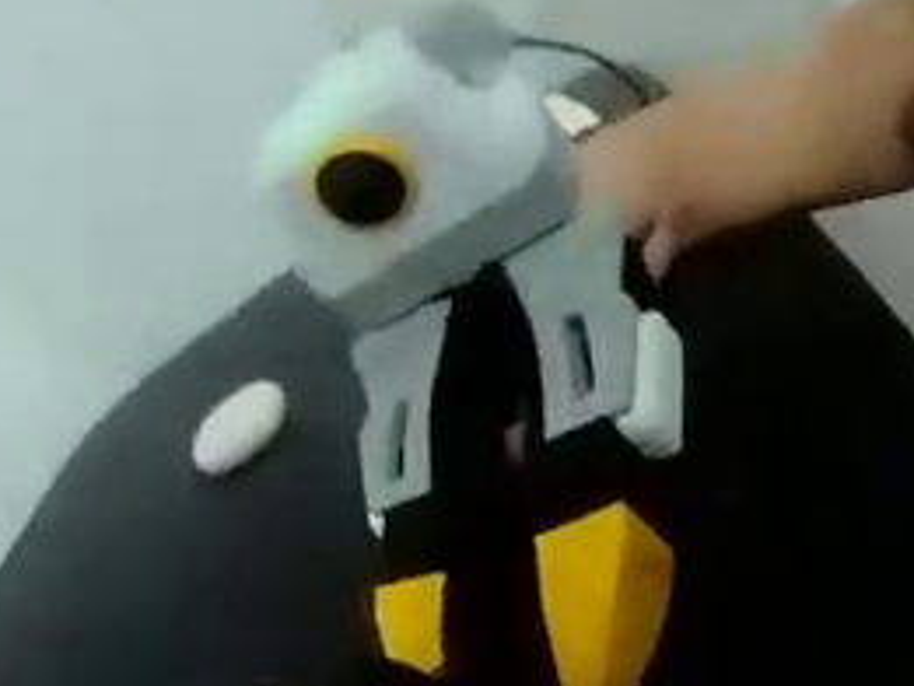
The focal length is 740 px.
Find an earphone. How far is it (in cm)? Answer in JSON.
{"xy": [236, 432], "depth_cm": 39.8}
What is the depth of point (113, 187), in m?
0.692
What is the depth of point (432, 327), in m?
0.212
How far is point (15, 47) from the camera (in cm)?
60.3
